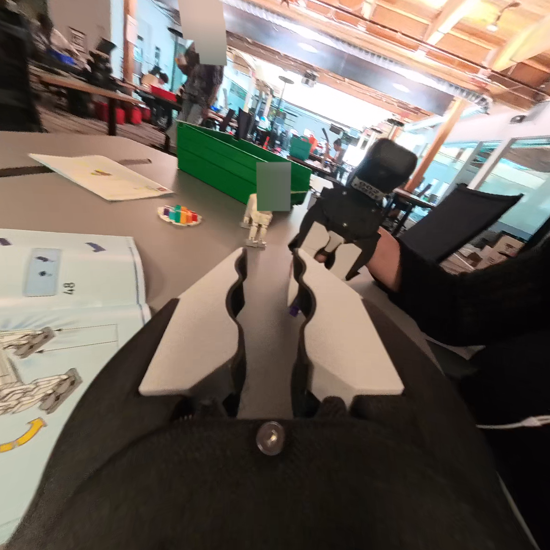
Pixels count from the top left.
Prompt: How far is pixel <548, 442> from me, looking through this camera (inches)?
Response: approximately 7.3 in

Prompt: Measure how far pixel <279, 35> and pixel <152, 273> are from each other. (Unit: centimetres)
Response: approximately 689.6 cm

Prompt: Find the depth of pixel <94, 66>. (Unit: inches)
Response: approximately 98.8 in

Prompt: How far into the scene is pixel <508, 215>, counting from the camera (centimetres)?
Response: approximately 446.3 cm

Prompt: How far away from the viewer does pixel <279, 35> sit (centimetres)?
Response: approximately 498.5 cm

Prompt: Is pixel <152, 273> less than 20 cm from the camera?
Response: no

